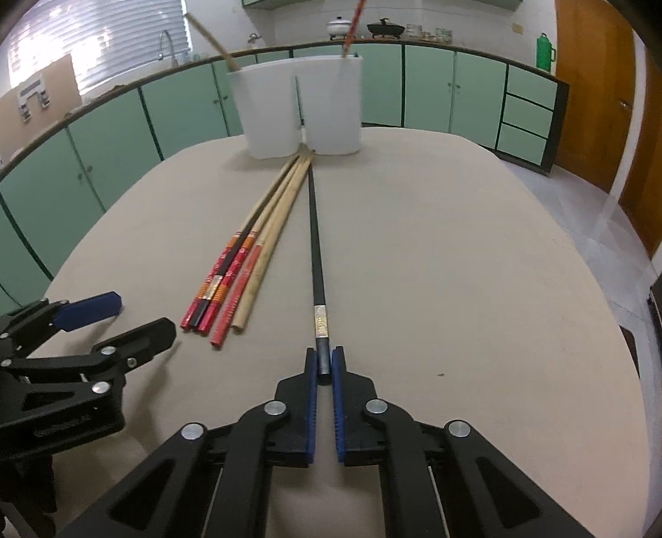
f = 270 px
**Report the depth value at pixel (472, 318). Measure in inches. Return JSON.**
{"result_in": 5.4}

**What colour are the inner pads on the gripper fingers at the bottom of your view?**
Dark blue

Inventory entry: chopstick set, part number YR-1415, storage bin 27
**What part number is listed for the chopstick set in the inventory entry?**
The part number listed is YR-1415.

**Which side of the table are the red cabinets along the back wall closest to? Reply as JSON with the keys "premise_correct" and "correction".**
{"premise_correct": false, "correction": "The cabinets are light green, not red, and they run along the left and back of the room."}

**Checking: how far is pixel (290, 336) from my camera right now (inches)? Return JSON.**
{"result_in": 5.5}

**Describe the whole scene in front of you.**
A pale, rounded tabletop holds a group of chopsticks, with one dark chopstick lying apart from the rest and two white containers standing behind them. Black gripper fingers reach in from the bottom of the view, and another black gripper is at the left. Behind the table is a kitchen with cabinets, a counter, a faucet and wooden doors.

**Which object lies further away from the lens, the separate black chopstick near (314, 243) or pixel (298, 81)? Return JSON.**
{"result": "pixel (298, 81)"}

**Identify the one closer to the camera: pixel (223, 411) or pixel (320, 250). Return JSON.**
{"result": "pixel (223, 411)"}

